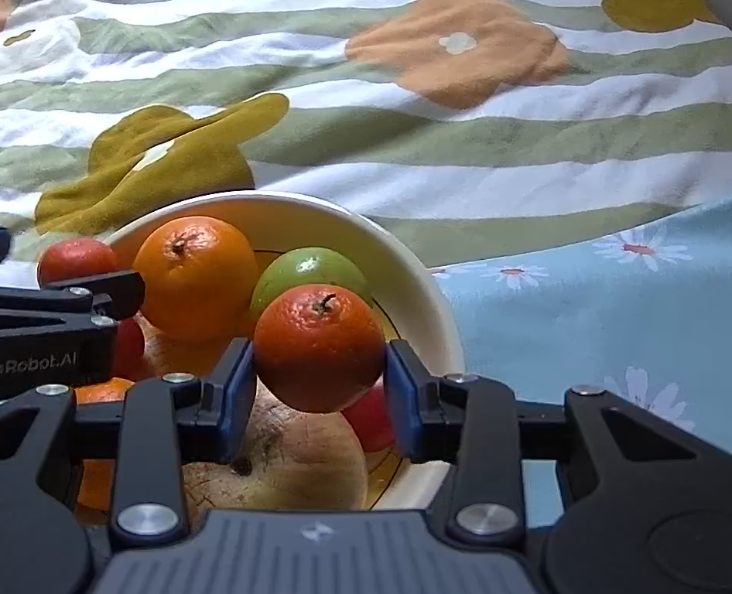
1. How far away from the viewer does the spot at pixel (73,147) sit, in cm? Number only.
63.6
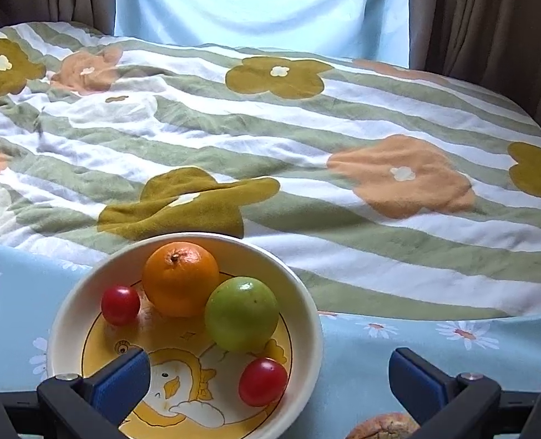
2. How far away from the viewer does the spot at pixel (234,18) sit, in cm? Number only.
141.1
